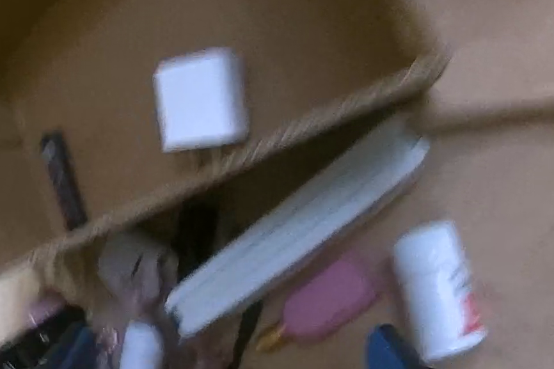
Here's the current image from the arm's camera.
Operator: If the robot must leave behind whichever item appears nearer the bottom of the photo, which of the book or the small white bottle at pixel (141, 366) does it take?
Robot: the book
Operator: Using screen coordinates where y increases downward, is the dy needed to move a cursor from the small white bottle at pixel (141, 366) to the book negative or positive?
Robot: negative
Operator: Considering only the small white bottle at pixel (141, 366) and the book, is the book in the foreground or the background?
Robot: the foreground
Operator: With a barrier placed midway between the small white bottle at pixel (141, 366) and the book, which side of it in the image, right or left, would the arm reach to grab the book?
Robot: right
Operator: A helper must lay a rope straight from the camera to one object. Which requires the longest rope, the book or the small white bottle at pixel (141, 366)?
Robot: the small white bottle
Operator: With x set to the book's center column, would img[:, x:] contain the small white bottle at pixel (141, 366)'s center?
Robot: no
